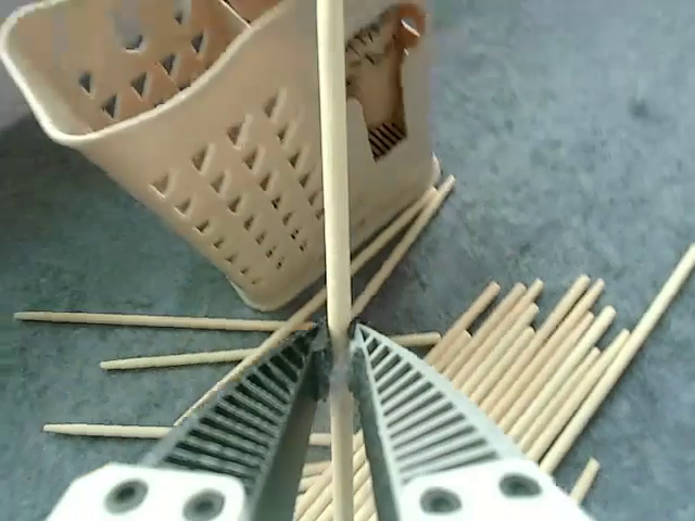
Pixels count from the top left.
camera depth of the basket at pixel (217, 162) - 0.18 meters
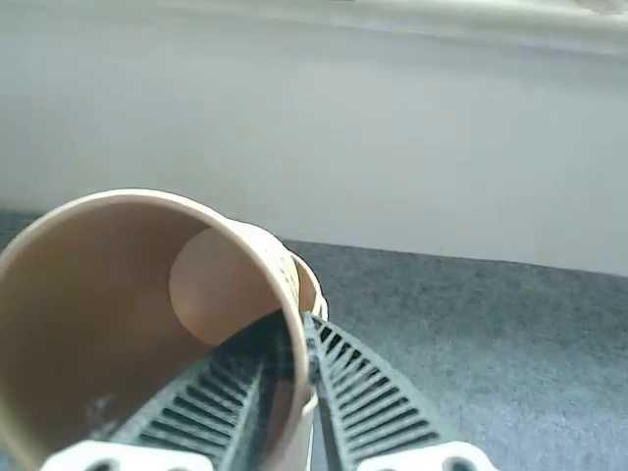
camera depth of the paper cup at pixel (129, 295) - 0.15 meters
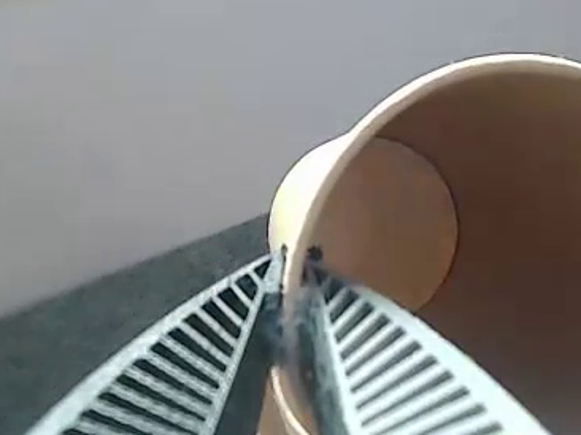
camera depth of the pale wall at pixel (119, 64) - 0.38 meters
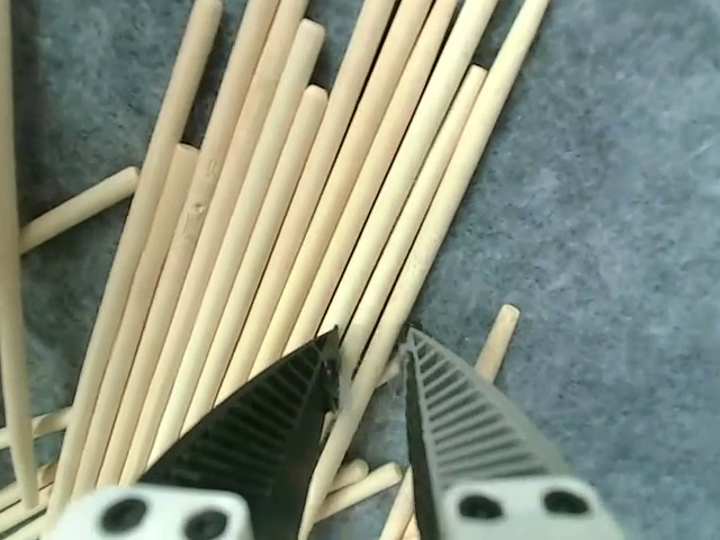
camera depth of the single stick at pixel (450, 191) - 0.11 meters
